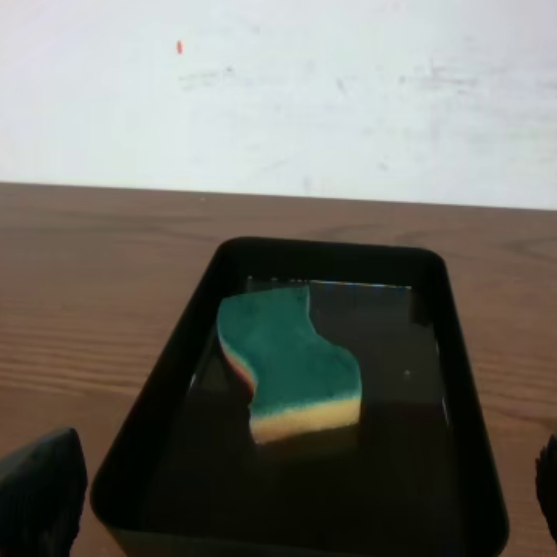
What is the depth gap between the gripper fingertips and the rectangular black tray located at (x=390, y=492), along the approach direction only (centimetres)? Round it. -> For the fingertips to be even with the rectangular black tray located at (x=390, y=492), the arm must advance 12 cm.
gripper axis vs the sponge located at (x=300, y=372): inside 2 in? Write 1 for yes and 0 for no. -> 0
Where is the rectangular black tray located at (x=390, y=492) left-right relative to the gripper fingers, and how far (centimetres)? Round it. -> The sideways correction needed to align the end effector with the rectangular black tray located at (x=390, y=492) is 4 cm to the right.
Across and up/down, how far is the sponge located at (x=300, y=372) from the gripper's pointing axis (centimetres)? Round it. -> The sideways and vertical offset from the gripper's axis to the sponge located at (x=300, y=372) is 1 cm to the left and 11 cm down.
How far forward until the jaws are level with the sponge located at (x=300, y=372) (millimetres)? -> In the gripper's forward direction, the gap from the tips to the sponge located at (x=300, y=372) measures 181 mm.
